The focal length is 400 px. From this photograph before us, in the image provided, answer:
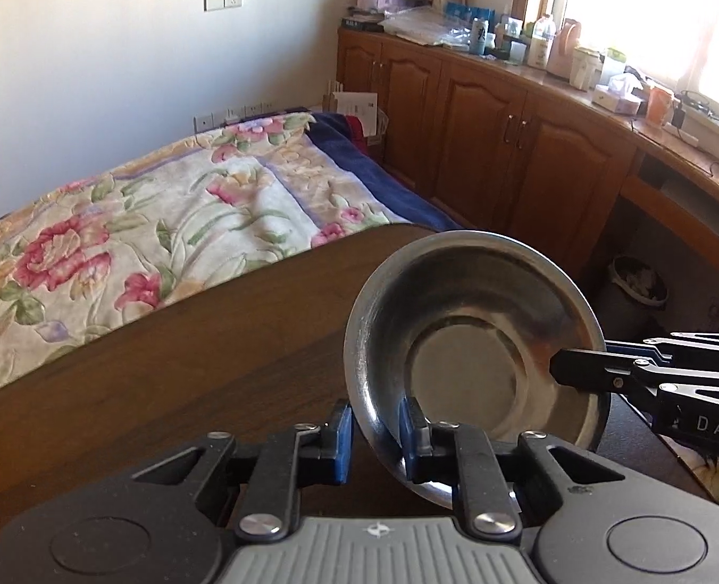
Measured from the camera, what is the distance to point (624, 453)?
182 mm

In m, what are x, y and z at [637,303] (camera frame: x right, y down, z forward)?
(0.951, 0.025, 1.115)

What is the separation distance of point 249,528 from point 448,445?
0.060 metres

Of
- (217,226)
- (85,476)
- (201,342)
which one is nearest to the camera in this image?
(85,476)

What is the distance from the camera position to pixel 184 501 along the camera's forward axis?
0.062 m

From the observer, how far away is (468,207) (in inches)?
57.80

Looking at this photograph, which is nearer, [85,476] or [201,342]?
[85,476]

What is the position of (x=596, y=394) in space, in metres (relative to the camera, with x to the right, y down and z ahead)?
(0.111, 0.047, 0.157)

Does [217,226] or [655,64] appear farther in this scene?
[655,64]

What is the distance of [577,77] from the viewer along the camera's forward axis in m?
1.021

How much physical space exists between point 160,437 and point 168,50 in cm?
180.7

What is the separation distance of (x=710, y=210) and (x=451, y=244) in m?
1.030

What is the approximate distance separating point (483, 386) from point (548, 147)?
1.115 meters

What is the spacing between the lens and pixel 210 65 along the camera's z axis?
1.522 meters

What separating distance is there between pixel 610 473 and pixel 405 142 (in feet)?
5.690

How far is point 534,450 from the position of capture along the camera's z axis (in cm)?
8.2

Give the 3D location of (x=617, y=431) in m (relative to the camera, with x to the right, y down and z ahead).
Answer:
(0.157, 0.083, 0.193)

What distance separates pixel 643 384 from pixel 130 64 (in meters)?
1.921

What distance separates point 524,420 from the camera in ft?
0.596

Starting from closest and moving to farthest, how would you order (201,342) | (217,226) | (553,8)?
1. (201,342)
2. (217,226)
3. (553,8)

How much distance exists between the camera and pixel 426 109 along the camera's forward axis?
1.458m

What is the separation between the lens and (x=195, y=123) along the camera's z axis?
166.8 cm

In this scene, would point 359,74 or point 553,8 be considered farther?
point 359,74
